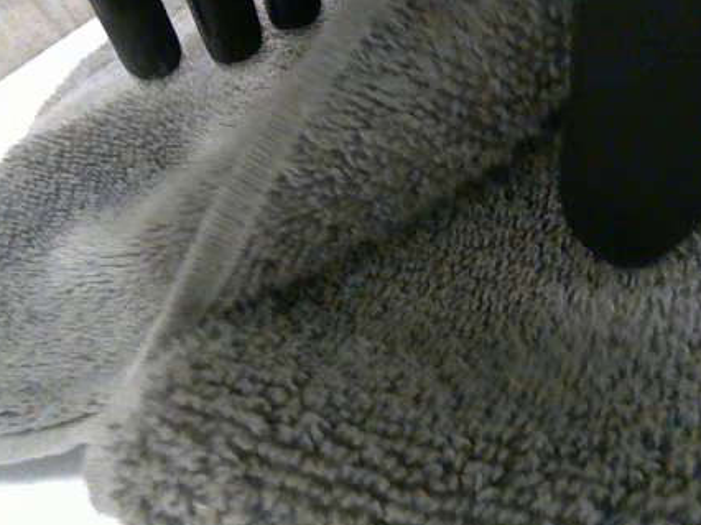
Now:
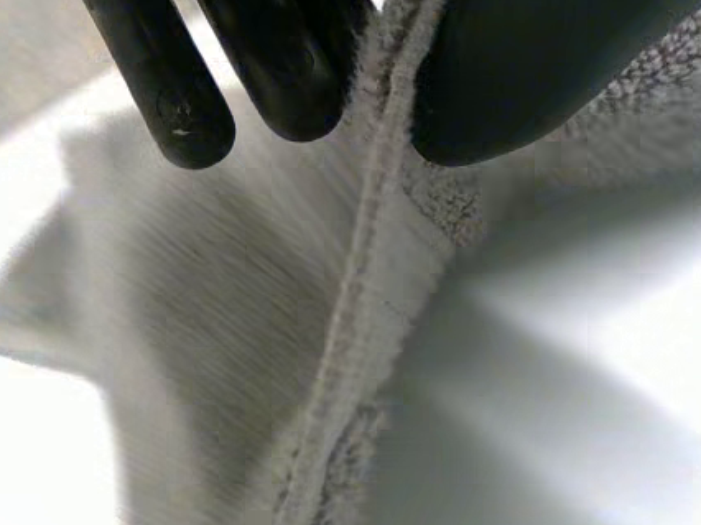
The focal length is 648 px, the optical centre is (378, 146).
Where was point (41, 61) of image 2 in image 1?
out of view
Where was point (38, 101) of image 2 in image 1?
out of view
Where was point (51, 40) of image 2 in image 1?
out of view
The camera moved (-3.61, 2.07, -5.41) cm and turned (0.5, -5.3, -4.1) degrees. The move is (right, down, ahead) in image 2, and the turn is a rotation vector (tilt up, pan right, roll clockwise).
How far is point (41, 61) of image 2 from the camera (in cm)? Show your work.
In image 1: out of view, so can't triangulate
Depth ≈ 56.4 cm
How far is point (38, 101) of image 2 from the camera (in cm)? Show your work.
In image 1: out of view, so can't triangulate
Depth ≈ 56.9 cm
